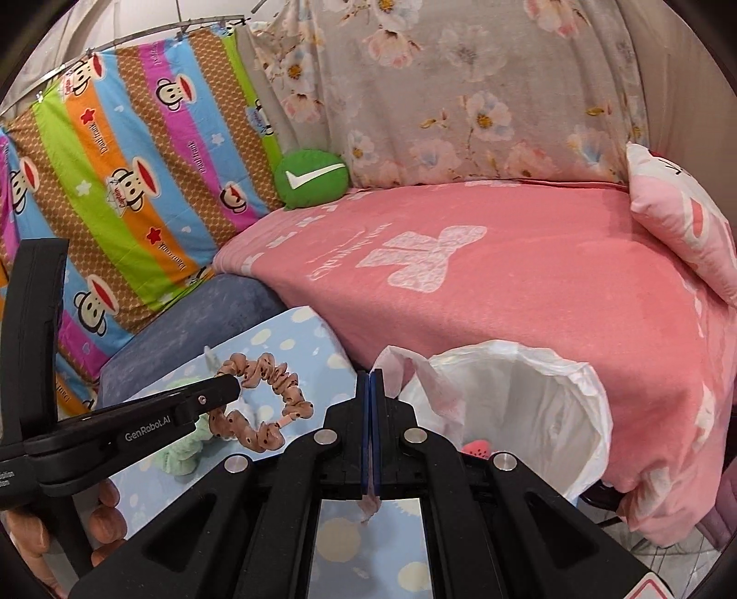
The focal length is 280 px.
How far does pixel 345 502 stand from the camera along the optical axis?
268 mm

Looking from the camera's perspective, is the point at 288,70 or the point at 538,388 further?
the point at 288,70

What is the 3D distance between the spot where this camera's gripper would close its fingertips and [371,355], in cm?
50.5

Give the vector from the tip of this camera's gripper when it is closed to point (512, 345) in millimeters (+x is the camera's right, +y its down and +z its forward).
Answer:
(192, 12, 224)

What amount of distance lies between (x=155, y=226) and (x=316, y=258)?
71.9 centimetres

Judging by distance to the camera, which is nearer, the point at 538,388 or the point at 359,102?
the point at 538,388

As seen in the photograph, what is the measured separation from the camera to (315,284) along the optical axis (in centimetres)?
63.9

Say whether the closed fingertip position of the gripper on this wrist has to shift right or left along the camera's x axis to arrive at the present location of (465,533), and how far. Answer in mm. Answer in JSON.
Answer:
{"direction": "right", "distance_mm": 19}

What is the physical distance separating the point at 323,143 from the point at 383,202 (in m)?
0.55

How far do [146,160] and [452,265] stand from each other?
3.665 feet

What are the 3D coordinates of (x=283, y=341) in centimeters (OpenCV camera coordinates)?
(-17.4, 6.4, 55.6)

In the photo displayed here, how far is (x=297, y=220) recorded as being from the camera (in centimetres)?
109.5

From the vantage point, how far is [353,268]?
0.62m

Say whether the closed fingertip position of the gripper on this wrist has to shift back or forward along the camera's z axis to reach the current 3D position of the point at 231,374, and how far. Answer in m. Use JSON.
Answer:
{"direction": "forward", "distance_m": 0.052}

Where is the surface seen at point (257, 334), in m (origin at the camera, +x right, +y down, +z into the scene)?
(-0.253, 0.055, 0.608)

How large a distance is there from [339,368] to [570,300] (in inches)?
15.05

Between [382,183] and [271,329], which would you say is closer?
[271,329]

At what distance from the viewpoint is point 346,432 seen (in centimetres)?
8.8

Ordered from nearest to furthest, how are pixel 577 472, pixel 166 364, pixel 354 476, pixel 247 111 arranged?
1. pixel 354 476
2. pixel 577 472
3. pixel 166 364
4. pixel 247 111

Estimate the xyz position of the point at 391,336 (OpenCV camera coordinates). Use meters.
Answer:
(0.040, 0.051, 0.538)

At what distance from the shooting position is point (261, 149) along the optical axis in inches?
44.68

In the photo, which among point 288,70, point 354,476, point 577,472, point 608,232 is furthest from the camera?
point 288,70

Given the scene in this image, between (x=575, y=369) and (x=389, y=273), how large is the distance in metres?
0.38

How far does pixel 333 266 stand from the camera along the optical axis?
65.4 cm

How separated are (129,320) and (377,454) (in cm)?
120.7

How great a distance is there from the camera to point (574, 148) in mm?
592

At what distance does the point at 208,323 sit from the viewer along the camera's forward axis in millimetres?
782
